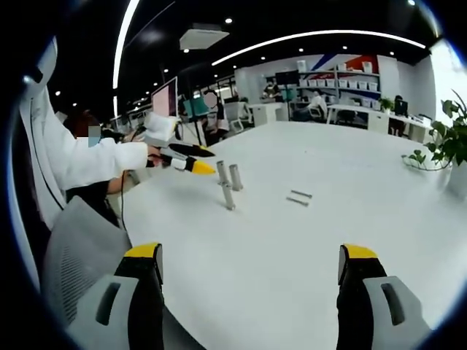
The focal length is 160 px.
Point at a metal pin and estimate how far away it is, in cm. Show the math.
Location: (237, 186)
Edges: (231, 164), (238, 191)
Apparent size = √((238 − 231)² + (191 − 164)²) = 28 px
True size ≈ 6.8 cm
Depth = focal length × true size / apparent size = 160 × 6.8 / 28 = 38.9 cm
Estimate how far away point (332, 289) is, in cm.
13.7
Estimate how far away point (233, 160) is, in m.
0.561
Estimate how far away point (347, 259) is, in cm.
6.9
